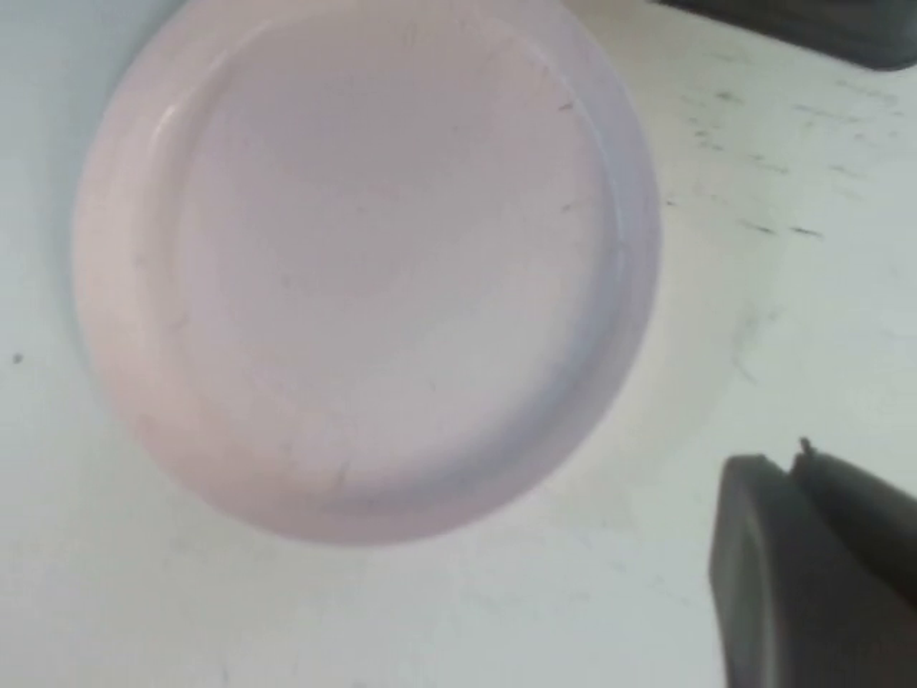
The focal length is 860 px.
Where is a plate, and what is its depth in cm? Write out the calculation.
Position in the image: (366, 265)
Edges: (73, 273), (656, 273)
Size in the image = 656 - 73 = 583 px
Physical size: about 19.9 cm
Depth = focal length * physical size / size in the image = 860 * 19.9 / 583 = 29.4 cm
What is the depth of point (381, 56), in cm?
29.7
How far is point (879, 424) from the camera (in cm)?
26.0
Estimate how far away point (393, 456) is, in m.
0.289
